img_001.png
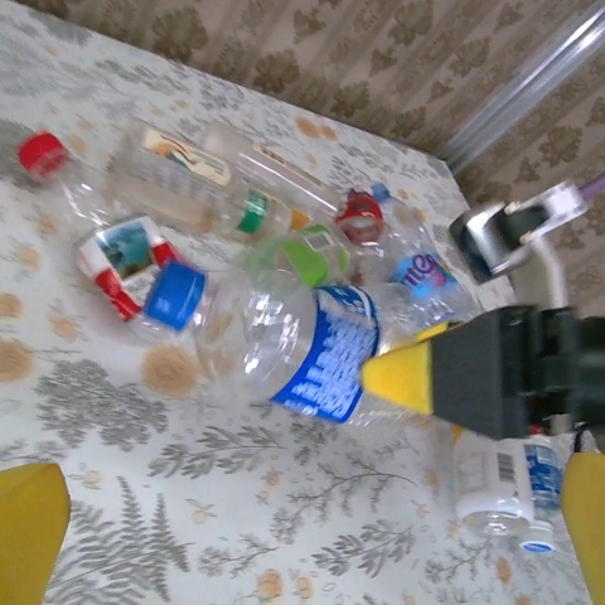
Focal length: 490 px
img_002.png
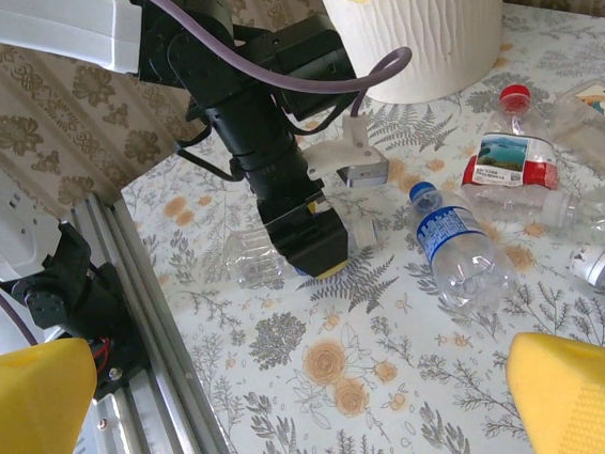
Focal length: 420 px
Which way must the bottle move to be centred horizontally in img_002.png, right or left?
Left
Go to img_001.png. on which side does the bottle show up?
Left
